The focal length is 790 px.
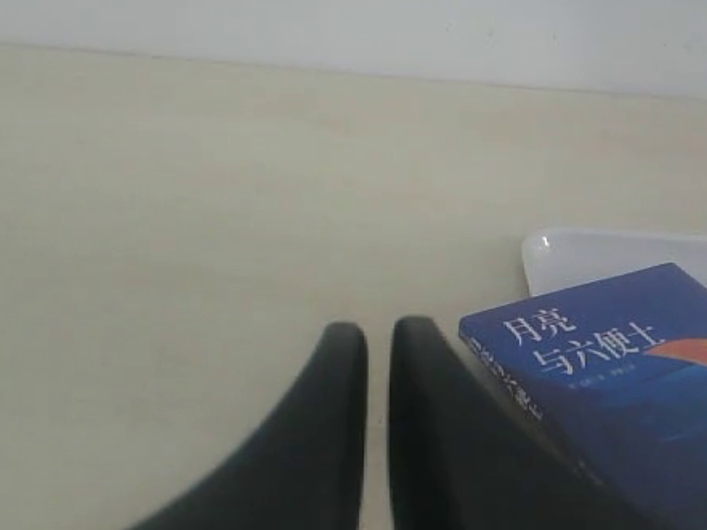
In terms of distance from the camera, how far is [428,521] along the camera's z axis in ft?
0.255

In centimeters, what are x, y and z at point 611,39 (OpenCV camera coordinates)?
(21.6, -18.9, 64.3)

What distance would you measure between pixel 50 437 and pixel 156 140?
268 mm

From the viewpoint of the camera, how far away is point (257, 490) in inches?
2.85

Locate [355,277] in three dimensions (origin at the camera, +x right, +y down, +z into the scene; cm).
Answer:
(0.1, 0.7, 44.4)

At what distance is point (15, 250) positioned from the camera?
0.448m

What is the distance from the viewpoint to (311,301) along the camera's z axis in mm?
426

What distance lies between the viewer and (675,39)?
64.0 centimetres

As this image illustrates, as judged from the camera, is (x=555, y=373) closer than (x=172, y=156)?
Yes

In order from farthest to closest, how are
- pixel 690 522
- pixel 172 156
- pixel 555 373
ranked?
pixel 172 156 → pixel 555 373 → pixel 690 522

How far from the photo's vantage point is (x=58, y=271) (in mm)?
435

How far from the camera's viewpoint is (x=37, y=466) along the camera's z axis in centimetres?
33.4

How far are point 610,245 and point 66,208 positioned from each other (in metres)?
0.329

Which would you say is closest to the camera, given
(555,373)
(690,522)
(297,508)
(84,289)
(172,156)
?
(297,508)

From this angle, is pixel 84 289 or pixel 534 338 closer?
pixel 534 338

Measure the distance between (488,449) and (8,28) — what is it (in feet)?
2.277

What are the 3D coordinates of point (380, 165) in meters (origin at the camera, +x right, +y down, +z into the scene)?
(0.019, -0.070, 0.549)

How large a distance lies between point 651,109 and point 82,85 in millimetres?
467

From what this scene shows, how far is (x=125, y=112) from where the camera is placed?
23.23 inches

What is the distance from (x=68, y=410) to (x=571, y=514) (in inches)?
12.86

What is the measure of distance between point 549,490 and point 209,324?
1.141ft

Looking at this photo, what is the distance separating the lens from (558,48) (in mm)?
651

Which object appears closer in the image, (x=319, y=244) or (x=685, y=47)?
(x=319, y=244)
